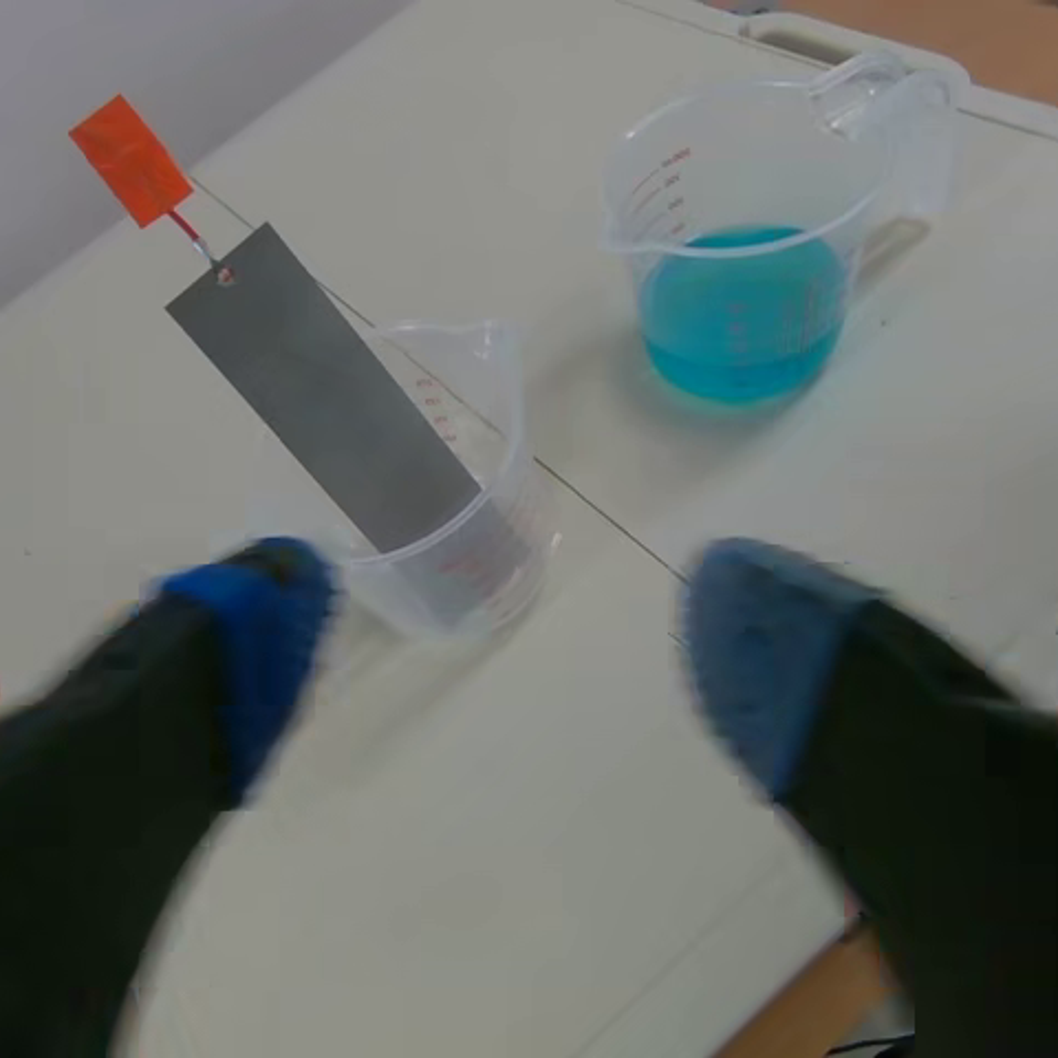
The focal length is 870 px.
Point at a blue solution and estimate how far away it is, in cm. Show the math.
Position in the image: (737, 329)
Opposite edges: (643, 337), (842, 313)
Size in the image = √((842 - 643)² + (337 - 313)²) = 200 px
True size ≈ 7.3 cm
Depth = focal length · true size / size in the image = 870 · 7.3 / 200 = 31.8 cm
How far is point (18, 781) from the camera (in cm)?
7.2
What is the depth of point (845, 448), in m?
0.33
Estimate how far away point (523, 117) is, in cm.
50.2
